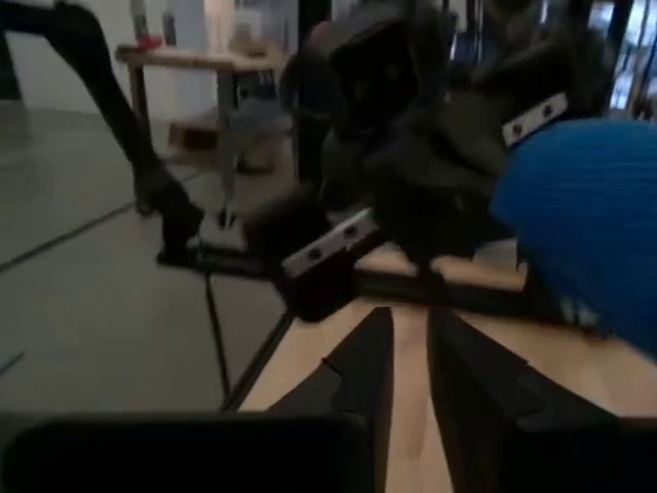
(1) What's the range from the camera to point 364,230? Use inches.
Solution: 8.6
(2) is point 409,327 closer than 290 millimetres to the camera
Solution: no
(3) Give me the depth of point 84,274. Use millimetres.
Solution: 2274
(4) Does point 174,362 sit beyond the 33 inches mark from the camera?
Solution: yes
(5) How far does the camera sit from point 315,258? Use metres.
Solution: 0.221
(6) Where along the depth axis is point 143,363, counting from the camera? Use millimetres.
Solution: 1684
